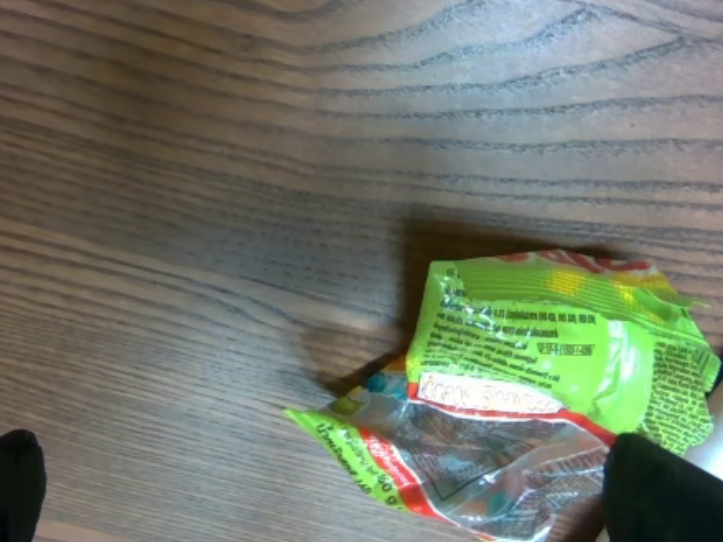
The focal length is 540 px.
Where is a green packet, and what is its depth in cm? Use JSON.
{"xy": [562, 359], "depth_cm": 16.0}
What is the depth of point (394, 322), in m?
0.219
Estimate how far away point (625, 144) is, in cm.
18.5
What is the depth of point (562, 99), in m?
0.180
